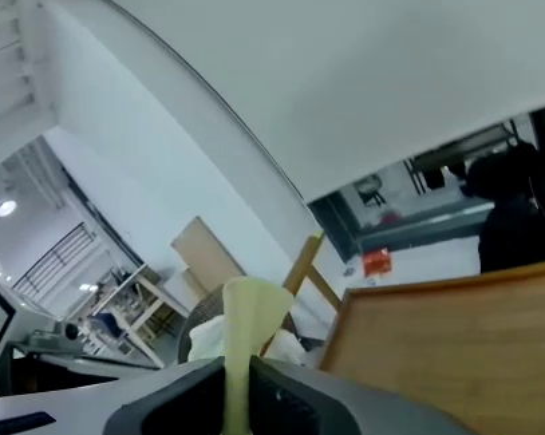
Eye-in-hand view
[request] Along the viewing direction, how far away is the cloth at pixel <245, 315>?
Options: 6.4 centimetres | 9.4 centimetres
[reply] 9.4 centimetres
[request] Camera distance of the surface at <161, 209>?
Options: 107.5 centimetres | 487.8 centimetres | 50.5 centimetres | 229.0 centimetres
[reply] 107.5 centimetres
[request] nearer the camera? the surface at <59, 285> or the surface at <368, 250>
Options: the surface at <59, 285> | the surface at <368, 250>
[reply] the surface at <368, 250>
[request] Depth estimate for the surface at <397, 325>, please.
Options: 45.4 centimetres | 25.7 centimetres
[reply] 25.7 centimetres
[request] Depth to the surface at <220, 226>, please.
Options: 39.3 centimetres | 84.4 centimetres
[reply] 84.4 centimetres
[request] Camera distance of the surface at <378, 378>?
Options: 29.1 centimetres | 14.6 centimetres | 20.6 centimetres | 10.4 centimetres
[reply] 20.6 centimetres
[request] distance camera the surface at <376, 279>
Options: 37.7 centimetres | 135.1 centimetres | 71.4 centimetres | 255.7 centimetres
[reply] 71.4 centimetres
